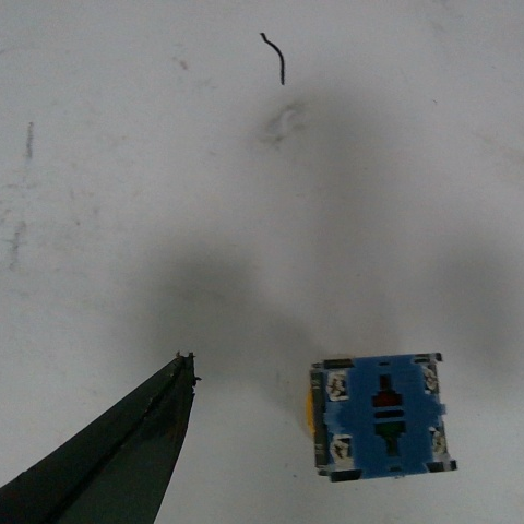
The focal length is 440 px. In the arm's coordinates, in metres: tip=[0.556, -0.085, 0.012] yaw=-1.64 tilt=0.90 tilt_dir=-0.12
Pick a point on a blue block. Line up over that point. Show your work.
Blue block: pixel (382, 415)
Going straight down, the gripper lands at: (358, 367)
Error right in the picture: about 0.007 m
Error up in the picture: about -0.012 m
Picture right, in the arm's axes = (cos(yaw), sin(yaw)) = (cos(-1.64), sin(-1.64)) = (-0.069, -0.998)
Picture up, in the arm's axes = (-sin(yaw), cos(yaw)) = (0.998, -0.069)
Move = error right * picture right + error up * picture up = 0.007 * (-0.069, -0.998) + (-0.012) * (0.998, -0.069) = (-0.012, -0.006) m
Target = tip + move = (0.556, -0.085) + (-0.012, -0.006) = (0.544, -0.091) m
Distance to move = sqrt((-0.012)^2 + (-0.006)^2) = 0.013 m
Lined up to begin with (within 0.02 m)? 0.013 < 0.02, so yes
